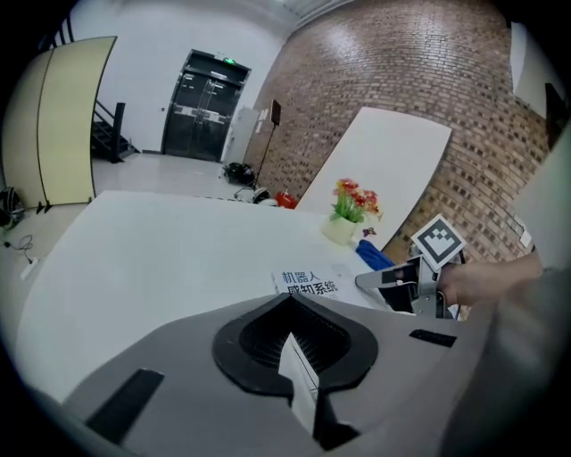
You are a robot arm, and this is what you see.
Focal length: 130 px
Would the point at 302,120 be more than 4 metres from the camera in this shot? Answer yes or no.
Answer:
no
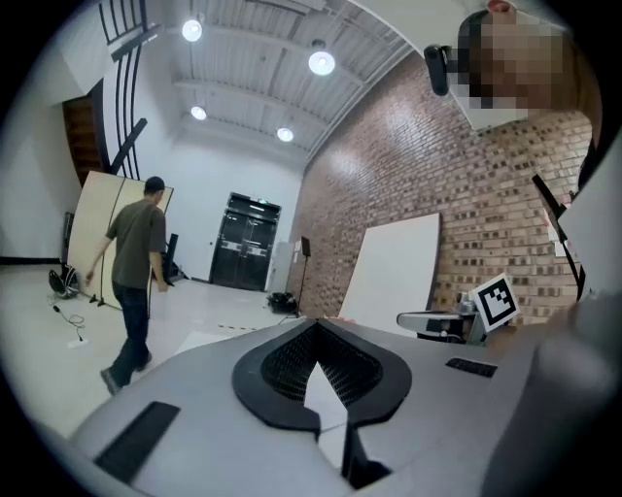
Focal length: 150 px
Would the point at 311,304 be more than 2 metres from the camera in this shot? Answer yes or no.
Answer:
yes
